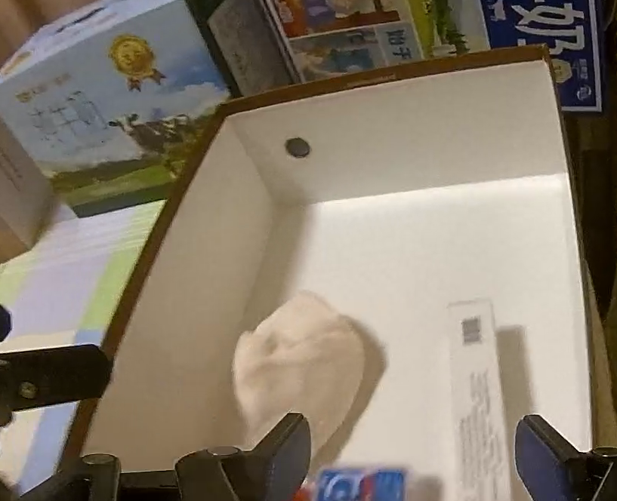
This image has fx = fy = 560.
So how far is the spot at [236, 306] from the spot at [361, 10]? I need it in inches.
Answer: 10.2 inches.
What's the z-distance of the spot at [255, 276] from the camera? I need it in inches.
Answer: 17.6 inches.
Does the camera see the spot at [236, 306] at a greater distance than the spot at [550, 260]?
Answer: Yes.
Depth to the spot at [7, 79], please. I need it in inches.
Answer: 19.6 inches.
